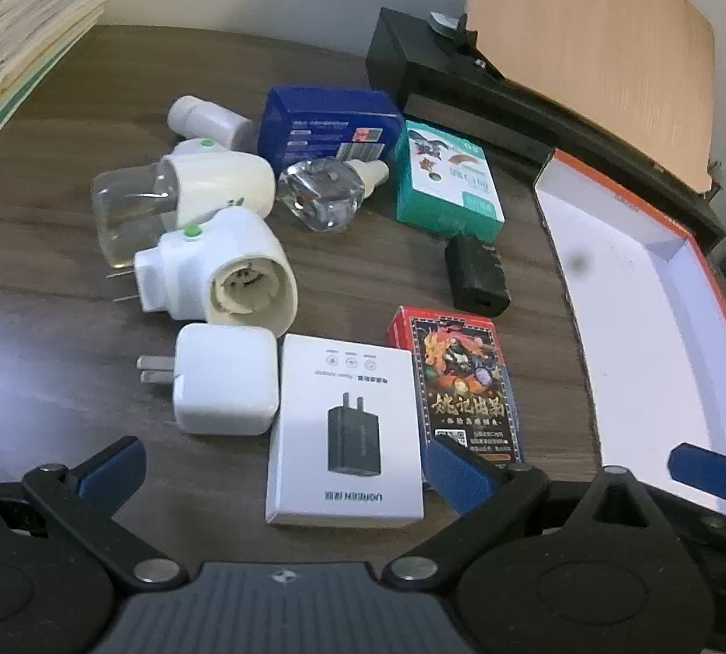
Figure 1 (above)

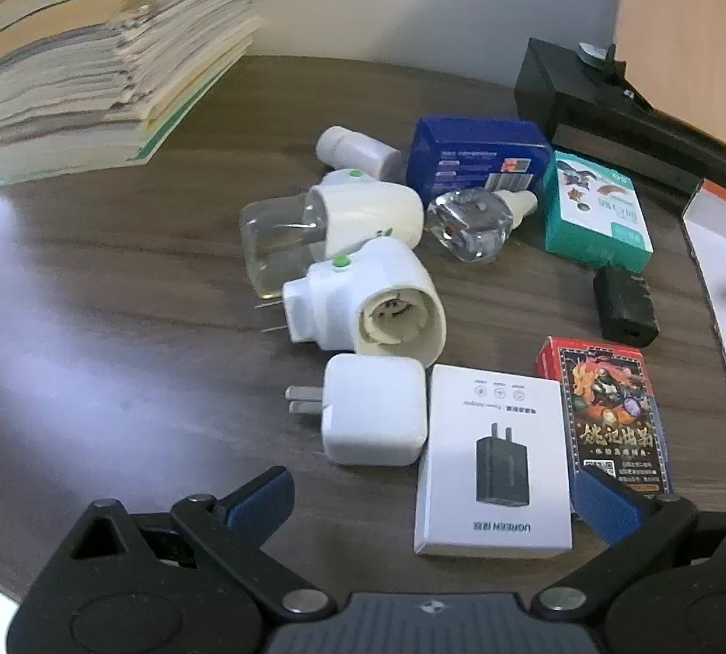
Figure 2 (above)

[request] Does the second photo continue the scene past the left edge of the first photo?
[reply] yes
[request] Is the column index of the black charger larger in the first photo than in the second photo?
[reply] no
